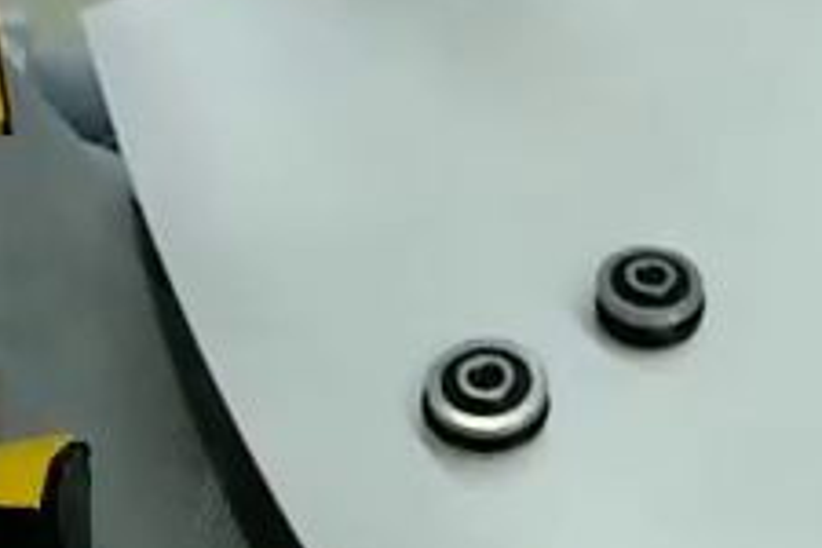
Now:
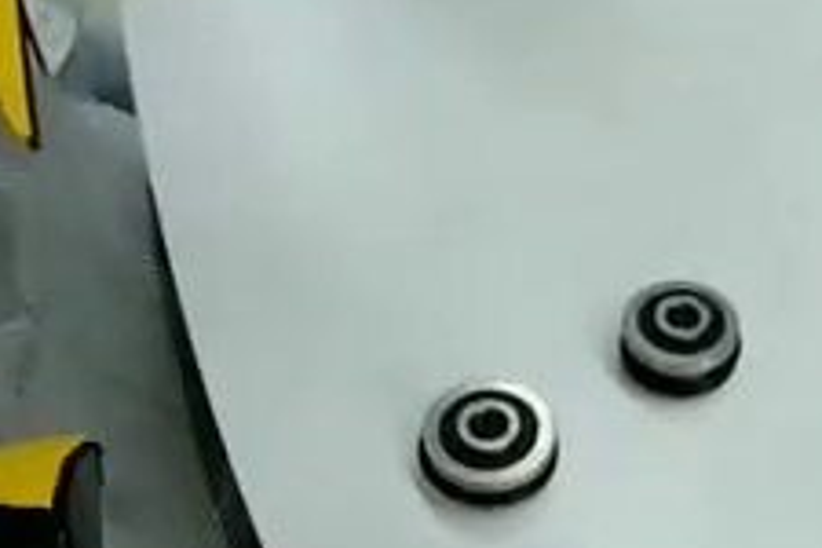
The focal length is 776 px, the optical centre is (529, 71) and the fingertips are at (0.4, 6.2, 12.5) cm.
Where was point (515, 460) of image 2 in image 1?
[511, 408]
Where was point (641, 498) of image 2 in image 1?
[627, 442]
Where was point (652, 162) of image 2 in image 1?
[608, 148]
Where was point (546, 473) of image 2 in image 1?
[539, 420]
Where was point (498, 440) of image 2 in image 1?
[495, 390]
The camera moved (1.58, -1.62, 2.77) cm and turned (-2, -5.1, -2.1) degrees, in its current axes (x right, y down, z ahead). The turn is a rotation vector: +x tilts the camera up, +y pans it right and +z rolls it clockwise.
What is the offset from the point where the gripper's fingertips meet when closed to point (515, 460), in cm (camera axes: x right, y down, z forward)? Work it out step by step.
Same point in image 1: (511, 408)
Lens distortion: too large to triangulate
Estimated depth ≈ 21.2 cm
Right of the camera ≈ -0.4 cm
Down from the camera ≈ 11.6 cm
From the fingertips = (right, down, depth) - fingertips = (-0.4, 11.6, 21.2) - (0.4, 6.2, 12.5) = (-0.8, 5.4, 8.7) cm
Between the fingers? no
